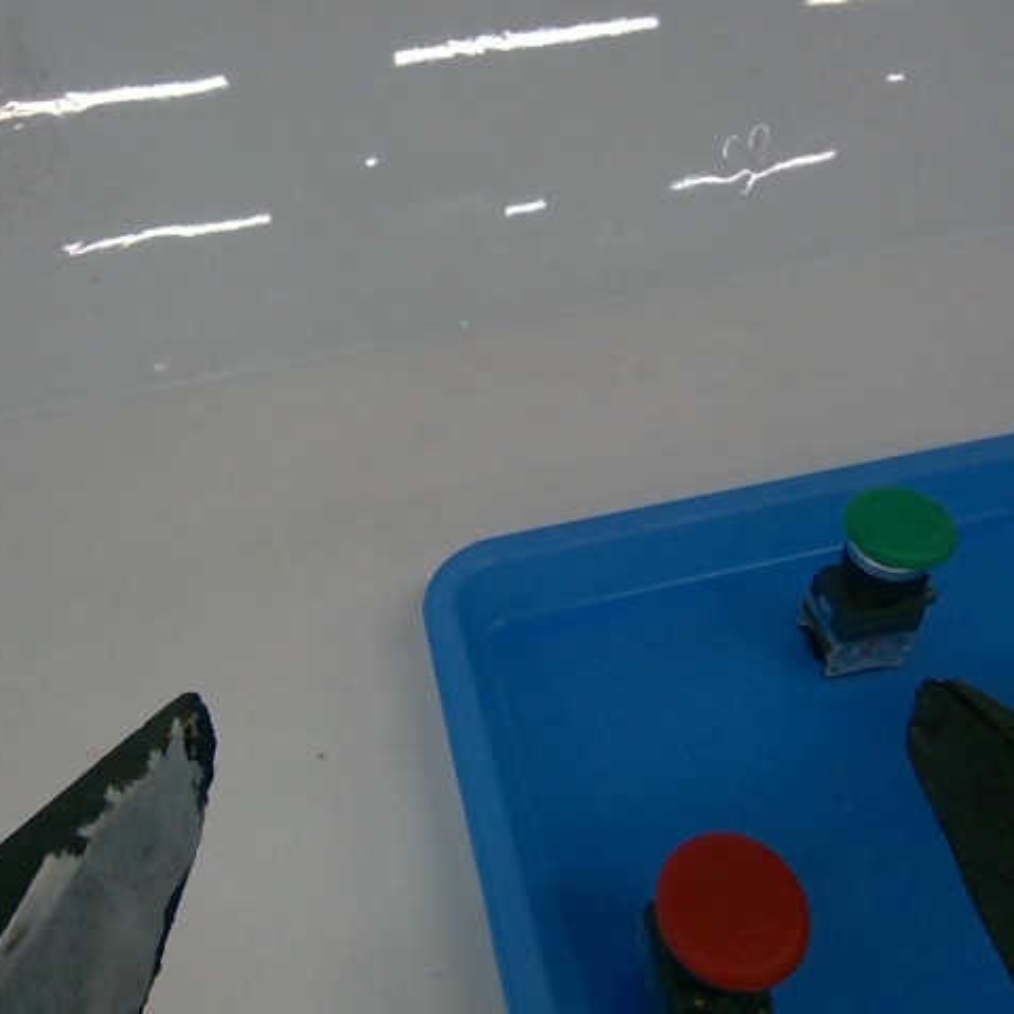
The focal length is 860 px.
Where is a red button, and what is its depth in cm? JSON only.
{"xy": [731, 907], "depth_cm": 21.3}
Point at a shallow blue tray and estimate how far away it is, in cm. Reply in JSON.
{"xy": [641, 702], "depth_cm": 33.9}
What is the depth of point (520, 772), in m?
0.32
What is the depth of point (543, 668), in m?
0.35
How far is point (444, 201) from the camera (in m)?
0.51
